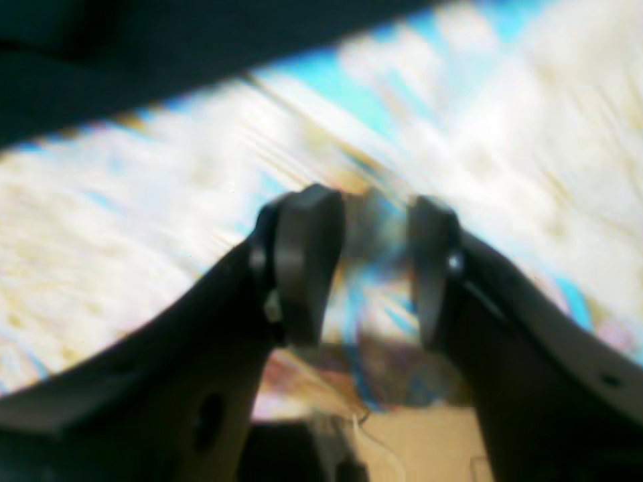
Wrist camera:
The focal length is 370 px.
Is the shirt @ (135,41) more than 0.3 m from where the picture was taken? no
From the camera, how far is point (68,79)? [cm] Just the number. 16.1
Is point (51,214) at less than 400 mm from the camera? yes
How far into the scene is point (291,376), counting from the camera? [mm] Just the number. 156
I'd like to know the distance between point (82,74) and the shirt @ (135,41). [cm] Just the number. 2.9
